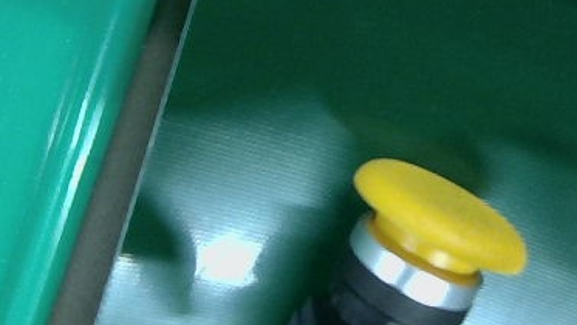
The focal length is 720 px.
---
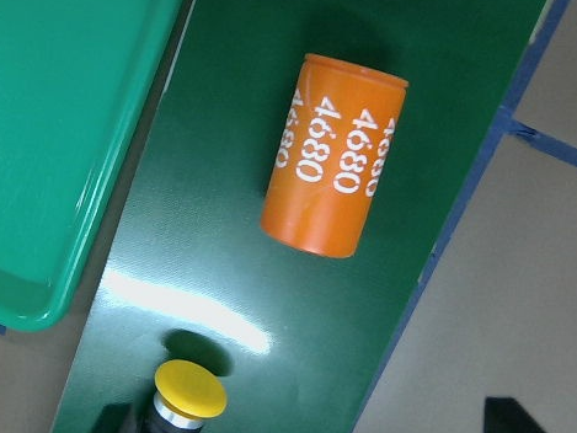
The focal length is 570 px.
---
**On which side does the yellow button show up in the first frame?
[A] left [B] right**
B

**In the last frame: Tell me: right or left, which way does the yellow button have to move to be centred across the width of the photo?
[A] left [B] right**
B

